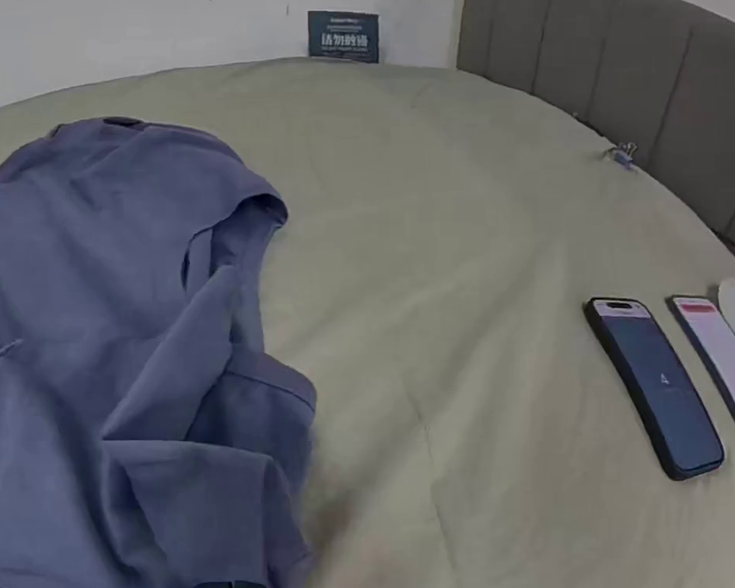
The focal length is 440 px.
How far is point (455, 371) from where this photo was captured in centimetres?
25.4

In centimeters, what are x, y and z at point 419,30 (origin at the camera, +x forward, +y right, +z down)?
(106.6, 18.0, -68.8)

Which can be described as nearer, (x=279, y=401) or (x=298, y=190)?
(x=279, y=401)

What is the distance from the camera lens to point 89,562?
123mm

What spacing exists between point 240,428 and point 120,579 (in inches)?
3.36

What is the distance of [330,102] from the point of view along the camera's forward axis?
621 mm

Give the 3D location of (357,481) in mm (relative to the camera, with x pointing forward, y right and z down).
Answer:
(192, -2, 85)

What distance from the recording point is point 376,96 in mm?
674

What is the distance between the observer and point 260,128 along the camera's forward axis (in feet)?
1.68

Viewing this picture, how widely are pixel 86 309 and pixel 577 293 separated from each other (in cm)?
35.6

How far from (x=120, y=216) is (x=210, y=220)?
3.06 inches

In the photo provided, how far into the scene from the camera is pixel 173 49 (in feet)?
2.90

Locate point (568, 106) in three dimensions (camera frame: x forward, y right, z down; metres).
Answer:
(0.713, 0.366, -0.334)

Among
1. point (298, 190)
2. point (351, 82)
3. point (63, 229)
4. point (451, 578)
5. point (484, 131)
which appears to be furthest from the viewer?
point (351, 82)

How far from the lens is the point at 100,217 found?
0.31 metres

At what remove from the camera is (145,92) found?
672 millimetres

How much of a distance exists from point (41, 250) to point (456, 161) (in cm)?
41.8

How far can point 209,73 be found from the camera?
30.94 inches

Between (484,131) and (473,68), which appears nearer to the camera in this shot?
(484,131)

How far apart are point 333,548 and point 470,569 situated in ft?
0.21

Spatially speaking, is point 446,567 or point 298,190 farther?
point 298,190

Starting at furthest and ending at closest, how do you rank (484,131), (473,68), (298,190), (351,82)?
(473,68)
(351,82)
(484,131)
(298,190)

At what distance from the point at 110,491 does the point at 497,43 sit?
41.11 inches
